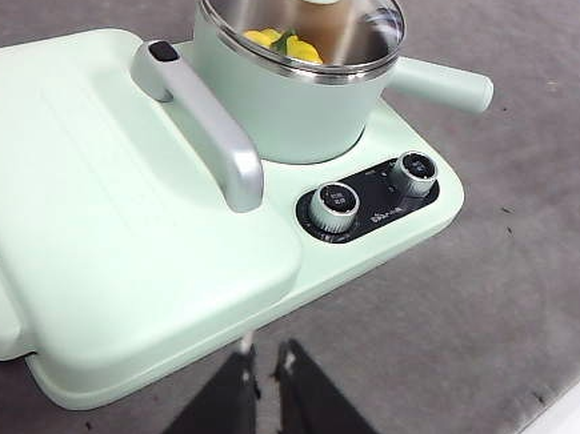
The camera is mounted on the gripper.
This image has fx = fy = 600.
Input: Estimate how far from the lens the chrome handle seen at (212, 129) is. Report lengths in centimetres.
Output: 37.5cm
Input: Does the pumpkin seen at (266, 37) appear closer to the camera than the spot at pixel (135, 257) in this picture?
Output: no
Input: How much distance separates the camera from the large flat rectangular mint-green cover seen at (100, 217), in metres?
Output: 0.352m
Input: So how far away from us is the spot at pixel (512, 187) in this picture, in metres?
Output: 0.601m
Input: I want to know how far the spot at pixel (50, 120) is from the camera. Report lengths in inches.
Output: 15.3in
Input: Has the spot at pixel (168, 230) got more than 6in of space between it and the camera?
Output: yes
